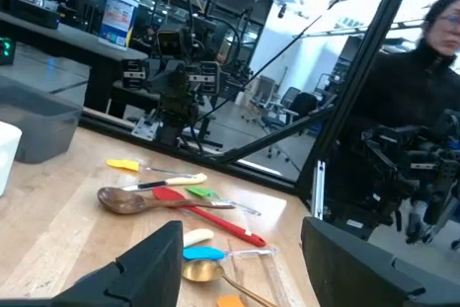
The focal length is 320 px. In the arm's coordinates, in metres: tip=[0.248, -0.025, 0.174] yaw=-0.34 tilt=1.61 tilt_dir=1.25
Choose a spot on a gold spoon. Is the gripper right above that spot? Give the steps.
Gold spoon: at (201, 269)
Where the gripper would land: below the image
Error right in the image: about 0.039 m
Error up in the image: about 0.228 m
Image right, in the arm's axes = (cos(yaw), sin(yaw)) = (cos(-0.34), sin(-0.34)) = (0.943, -0.333)
Image up, in the arm's axes = (-sin(yaw), cos(yaw)) = (0.333, 0.943)
Move = error right * image right + error up * image up = 0.039 * (0.943, -0.333) + 0.228 * (0.333, 0.943) = (0.113, 0.202) m
Goal = tip + move = (0.248, -0.025) + (0.113, 0.202) = (0.361, 0.177) m
Length of the move = sqrt(0.113^2 + 0.202^2) = 0.231 m
Lined up (within 0.02 m)? 0.231 >= 0.02, so no
